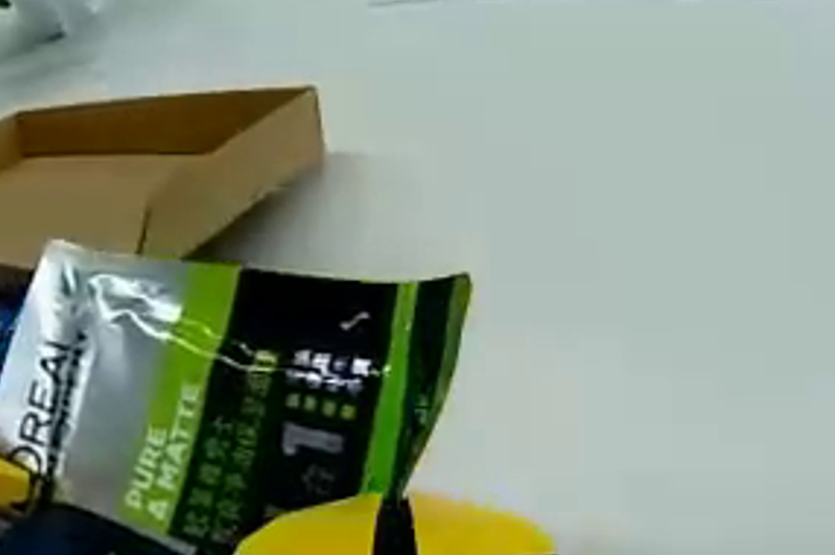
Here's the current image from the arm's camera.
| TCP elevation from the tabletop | 0.106 metres. |
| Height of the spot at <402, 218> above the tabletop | 0.000 metres. |
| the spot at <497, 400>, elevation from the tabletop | 0.000 metres. |
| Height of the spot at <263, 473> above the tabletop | 0.108 metres. |
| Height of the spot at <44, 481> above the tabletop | 0.111 metres. |
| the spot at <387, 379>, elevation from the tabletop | 0.112 metres. |
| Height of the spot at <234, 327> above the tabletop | 0.115 metres. |
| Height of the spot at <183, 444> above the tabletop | 0.110 metres. |
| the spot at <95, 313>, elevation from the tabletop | 0.121 metres. |
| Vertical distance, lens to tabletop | 0.238 metres. |
